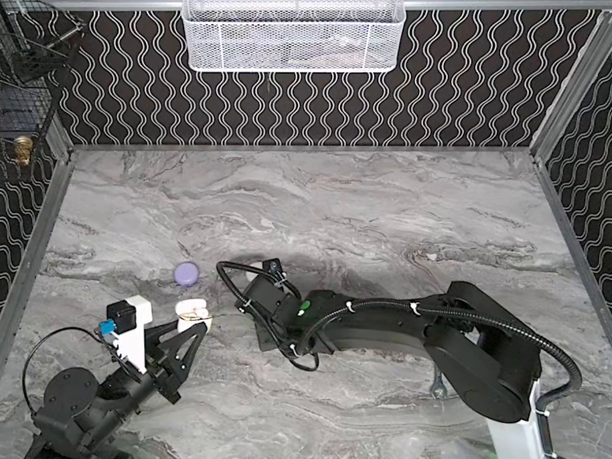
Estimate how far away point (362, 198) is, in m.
1.145
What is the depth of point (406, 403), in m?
0.856
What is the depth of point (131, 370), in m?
0.639
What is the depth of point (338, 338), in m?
0.631
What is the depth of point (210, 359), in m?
0.905
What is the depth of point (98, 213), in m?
1.113
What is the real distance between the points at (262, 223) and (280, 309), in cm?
38.0
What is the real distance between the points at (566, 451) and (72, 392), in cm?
76.0
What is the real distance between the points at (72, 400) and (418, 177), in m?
0.882
